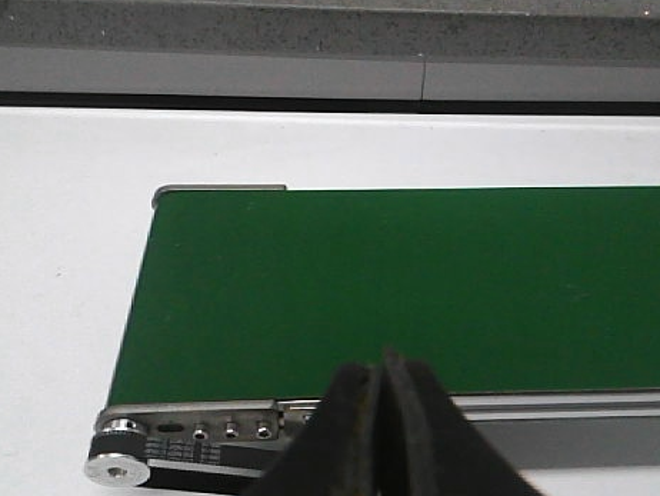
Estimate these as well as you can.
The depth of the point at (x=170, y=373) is 0.339m.
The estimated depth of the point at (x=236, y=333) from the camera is 0.357m.
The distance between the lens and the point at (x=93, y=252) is 0.493m.
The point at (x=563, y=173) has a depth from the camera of 0.557m.
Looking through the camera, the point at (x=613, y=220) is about 0.415m away.
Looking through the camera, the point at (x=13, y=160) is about 0.564m away.
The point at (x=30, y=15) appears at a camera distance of 0.560m.
